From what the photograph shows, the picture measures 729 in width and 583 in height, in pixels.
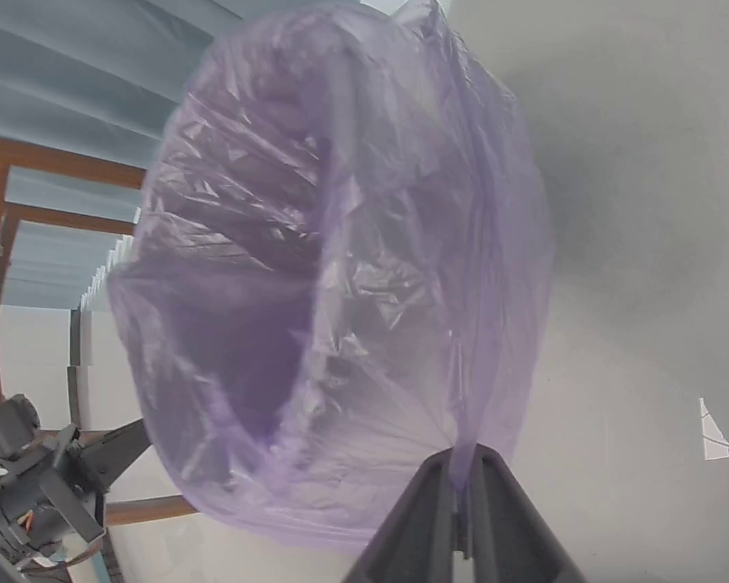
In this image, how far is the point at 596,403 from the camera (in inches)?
9.15

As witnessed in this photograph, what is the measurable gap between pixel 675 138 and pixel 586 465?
0.943 ft

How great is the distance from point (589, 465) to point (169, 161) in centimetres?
36.9

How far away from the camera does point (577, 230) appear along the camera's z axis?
252 millimetres

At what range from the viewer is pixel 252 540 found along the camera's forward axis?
0.584 m

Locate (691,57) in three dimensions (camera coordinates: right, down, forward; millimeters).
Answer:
(270, -209, 177)

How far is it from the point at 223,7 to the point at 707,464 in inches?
29.13

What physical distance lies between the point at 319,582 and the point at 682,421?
541 mm

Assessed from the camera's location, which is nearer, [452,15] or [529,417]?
[529,417]

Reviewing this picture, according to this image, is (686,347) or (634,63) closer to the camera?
(686,347)

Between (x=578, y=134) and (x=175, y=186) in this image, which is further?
(x=578, y=134)

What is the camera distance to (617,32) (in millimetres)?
224

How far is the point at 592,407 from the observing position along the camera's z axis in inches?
9.24

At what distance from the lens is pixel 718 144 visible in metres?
0.168

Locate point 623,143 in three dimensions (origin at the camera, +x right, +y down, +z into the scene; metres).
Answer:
(0.211, -0.127, 0.225)

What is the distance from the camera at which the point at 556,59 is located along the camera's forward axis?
26.8cm

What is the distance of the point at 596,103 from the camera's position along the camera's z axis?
24.2 cm

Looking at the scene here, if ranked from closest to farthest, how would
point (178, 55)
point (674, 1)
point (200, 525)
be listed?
point (674, 1)
point (178, 55)
point (200, 525)

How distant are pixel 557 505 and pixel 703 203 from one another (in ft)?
0.931

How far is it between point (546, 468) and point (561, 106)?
334 millimetres

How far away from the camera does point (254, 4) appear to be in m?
0.409

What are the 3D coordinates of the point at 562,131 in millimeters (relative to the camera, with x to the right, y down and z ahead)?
(173, -148, 264)

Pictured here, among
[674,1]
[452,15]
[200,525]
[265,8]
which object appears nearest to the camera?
[674,1]
